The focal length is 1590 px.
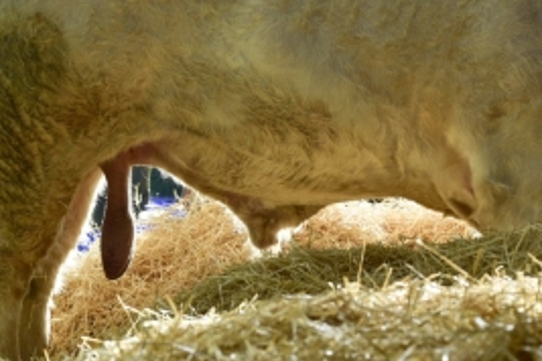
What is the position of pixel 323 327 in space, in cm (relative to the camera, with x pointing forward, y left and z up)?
(224, -7, -21)

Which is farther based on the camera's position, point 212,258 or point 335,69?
point 212,258

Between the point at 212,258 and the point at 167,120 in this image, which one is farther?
the point at 212,258

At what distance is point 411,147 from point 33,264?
1.25 metres

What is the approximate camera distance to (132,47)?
15.2ft

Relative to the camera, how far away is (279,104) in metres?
4.61

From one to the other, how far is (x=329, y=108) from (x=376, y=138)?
0.16m

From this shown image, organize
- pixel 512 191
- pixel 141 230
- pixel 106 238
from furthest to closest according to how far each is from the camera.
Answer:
pixel 141 230
pixel 106 238
pixel 512 191

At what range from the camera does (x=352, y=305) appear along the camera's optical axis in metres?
2.41

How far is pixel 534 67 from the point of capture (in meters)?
4.32

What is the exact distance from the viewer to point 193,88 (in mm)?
4675

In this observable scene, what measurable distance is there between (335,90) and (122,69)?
24.9 inches

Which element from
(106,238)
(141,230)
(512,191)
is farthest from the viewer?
(141,230)

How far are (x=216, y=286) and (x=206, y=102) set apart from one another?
868 millimetres

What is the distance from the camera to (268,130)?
15.4ft

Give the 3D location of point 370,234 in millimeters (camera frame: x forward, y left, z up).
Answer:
(5507, -346, -187)

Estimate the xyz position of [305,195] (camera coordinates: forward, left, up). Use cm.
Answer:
(489, -11, -5)

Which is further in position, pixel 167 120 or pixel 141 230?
pixel 141 230

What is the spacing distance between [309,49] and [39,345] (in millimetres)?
1340

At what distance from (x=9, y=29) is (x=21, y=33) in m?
0.04

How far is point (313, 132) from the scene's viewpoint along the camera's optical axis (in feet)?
15.2

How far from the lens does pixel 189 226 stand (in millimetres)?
5954

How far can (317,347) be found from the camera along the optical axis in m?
2.11
